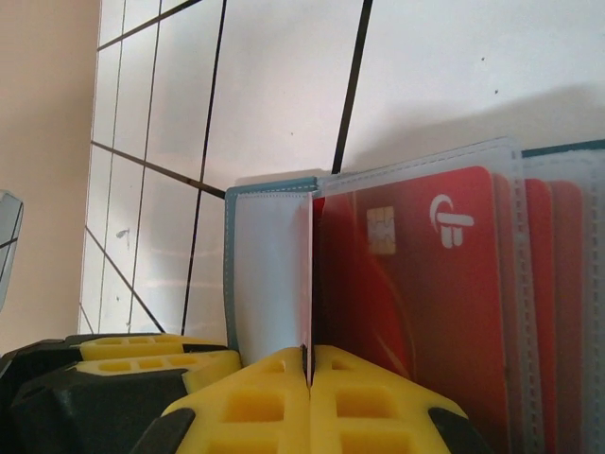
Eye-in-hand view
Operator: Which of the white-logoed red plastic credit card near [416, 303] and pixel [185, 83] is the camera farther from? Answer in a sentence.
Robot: My answer is pixel [185, 83].
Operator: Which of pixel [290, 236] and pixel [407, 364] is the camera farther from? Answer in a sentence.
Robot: My answer is pixel [290, 236].
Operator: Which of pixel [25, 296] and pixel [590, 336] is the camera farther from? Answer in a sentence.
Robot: My answer is pixel [25, 296].
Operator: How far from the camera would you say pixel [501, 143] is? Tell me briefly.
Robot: About 8.0 cm from the camera.
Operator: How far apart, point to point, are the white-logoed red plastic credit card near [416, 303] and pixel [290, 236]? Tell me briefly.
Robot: Close to 4.9 cm.
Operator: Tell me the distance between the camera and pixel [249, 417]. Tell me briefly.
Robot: Around 7.2 cm.
